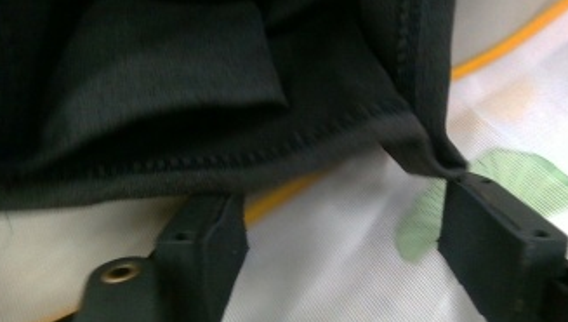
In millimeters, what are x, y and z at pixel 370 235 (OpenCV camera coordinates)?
(33, 29, 142)

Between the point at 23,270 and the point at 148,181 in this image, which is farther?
the point at 23,270

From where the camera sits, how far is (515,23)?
172 millimetres

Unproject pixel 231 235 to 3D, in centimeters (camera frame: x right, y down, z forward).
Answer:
(-1.2, 1.8, 8.9)

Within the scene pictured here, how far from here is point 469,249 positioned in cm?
8.7

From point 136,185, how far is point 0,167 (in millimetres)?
27

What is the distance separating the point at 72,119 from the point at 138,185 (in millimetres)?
20

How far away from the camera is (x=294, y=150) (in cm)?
9.1

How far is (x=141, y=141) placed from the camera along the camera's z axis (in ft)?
0.295

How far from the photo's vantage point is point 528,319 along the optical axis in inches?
2.87

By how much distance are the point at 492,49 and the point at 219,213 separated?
0.505ft

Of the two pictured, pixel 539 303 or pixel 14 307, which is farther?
pixel 14 307

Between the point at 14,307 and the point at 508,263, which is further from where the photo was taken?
the point at 14,307

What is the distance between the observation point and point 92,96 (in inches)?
3.40

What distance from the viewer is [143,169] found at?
0.089 meters

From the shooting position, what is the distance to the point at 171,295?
75mm

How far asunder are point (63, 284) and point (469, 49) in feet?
0.612
